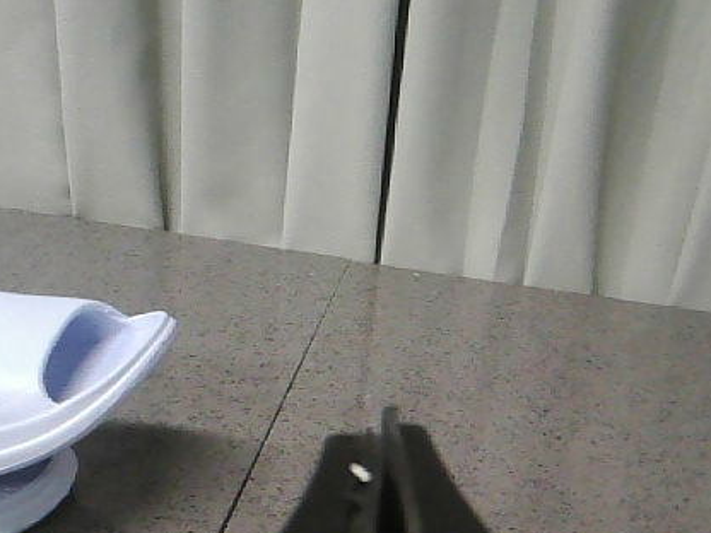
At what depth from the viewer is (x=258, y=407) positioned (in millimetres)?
520

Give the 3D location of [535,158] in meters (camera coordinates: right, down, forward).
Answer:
(0.154, -0.092, 0.716)

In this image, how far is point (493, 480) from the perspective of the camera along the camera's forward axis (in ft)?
1.550

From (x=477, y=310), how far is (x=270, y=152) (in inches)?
9.21

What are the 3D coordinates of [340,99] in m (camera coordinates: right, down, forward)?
(-0.012, -0.141, 0.714)

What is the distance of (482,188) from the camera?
731 millimetres

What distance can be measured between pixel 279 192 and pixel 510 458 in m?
0.365

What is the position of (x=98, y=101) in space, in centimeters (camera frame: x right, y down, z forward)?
(-22.5, -14.4, 74.2)

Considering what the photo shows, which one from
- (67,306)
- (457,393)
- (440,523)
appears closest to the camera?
(440,523)

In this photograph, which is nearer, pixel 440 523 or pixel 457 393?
pixel 440 523

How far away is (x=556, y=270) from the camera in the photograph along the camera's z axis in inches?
29.14

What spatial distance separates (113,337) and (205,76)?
0.364 meters

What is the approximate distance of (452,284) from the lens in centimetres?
73.4

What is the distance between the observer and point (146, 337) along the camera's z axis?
0.397 metres

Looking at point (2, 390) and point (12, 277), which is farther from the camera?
point (12, 277)

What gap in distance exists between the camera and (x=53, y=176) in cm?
78.4

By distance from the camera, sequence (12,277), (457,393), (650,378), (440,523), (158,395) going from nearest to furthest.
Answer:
(440,523) → (158,395) → (457,393) → (650,378) → (12,277)

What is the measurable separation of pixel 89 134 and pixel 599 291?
475mm

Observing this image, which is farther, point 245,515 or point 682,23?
point 682,23

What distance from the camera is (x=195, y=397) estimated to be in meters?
0.524

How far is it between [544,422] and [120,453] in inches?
10.19

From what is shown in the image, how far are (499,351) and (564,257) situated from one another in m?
0.151

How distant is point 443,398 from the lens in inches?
21.67
